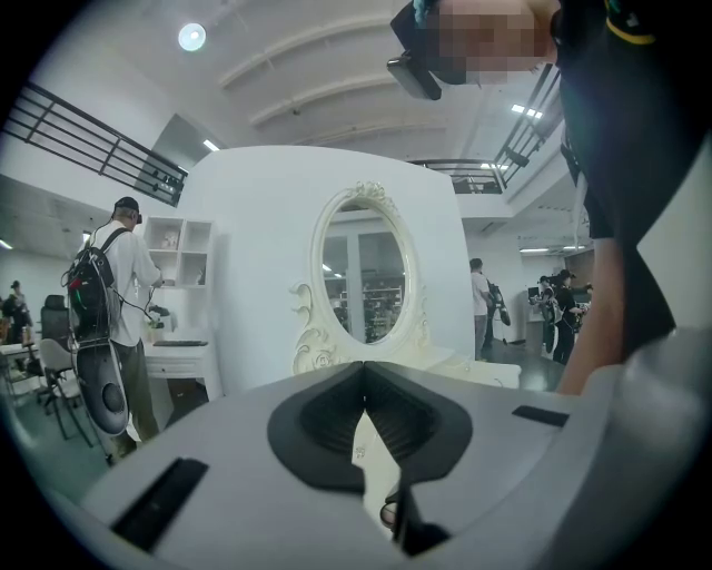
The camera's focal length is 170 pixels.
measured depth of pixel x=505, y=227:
355 centimetres
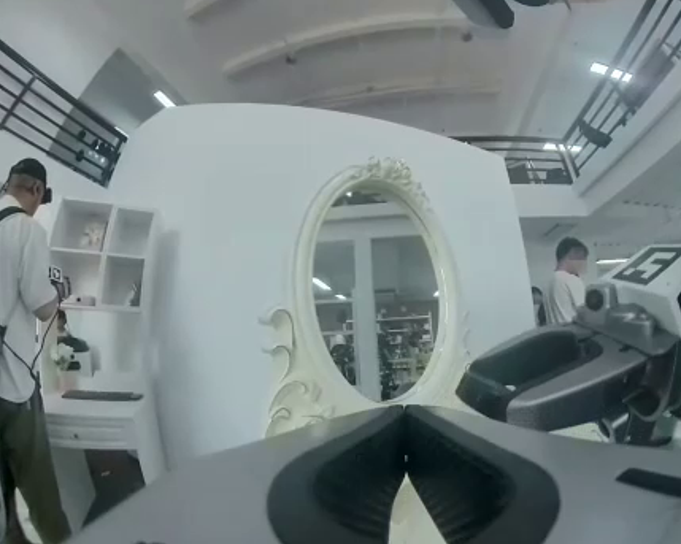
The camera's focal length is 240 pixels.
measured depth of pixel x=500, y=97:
386 centimetres
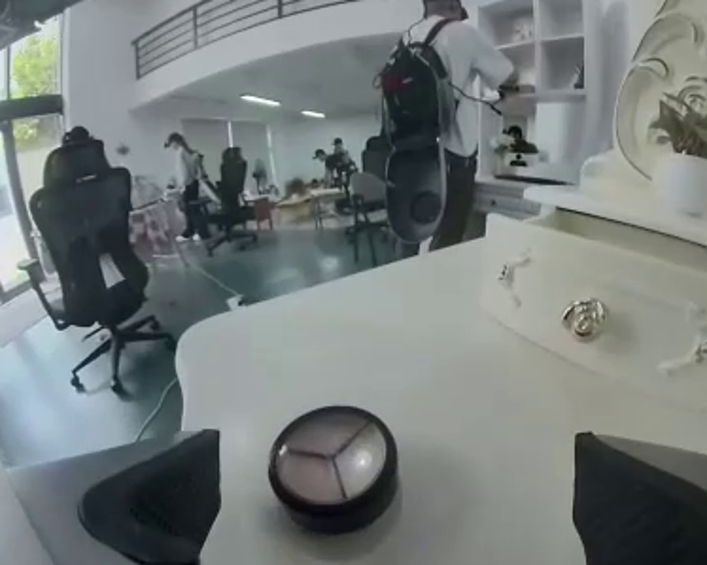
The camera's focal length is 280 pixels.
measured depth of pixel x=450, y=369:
16 centimetres
